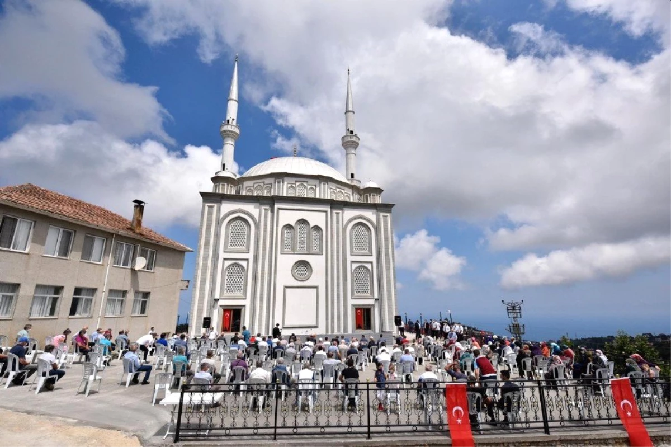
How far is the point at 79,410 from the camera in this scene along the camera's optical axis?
23.1 feet

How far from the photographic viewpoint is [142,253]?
1964cm

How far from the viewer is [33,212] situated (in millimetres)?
13844

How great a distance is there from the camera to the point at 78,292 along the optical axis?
51.9ft

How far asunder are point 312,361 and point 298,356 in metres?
1.11

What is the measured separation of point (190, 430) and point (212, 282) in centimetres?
1847

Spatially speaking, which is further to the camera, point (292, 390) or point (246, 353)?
point (246, 353)

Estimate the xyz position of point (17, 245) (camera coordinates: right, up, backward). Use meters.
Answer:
(-12.79, -0.90, -13.34)

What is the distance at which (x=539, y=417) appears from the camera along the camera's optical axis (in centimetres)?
724

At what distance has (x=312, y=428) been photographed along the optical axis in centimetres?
633

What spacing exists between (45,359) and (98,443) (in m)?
4.05

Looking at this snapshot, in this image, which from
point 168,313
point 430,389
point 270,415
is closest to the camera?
point 430,389

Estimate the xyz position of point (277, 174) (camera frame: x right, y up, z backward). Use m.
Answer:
(-5.21, 4.39, -29.58)

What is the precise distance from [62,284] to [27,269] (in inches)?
62.8

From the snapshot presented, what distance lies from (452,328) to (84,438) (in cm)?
2089

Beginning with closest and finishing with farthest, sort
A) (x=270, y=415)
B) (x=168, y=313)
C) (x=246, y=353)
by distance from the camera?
(x=270, y=415), (x=246, y=353), (x=168, y=313)

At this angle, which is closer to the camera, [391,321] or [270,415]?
[270,415]

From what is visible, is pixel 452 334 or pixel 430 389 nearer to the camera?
pixel 430 389

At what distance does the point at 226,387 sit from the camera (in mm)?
9922

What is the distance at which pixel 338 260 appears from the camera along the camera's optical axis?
2580 cm

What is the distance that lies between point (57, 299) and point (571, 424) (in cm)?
1913

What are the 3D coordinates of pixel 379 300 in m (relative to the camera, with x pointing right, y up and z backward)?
(3.41, -5.99, -25.75)

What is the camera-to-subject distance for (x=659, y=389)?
24.8 ft
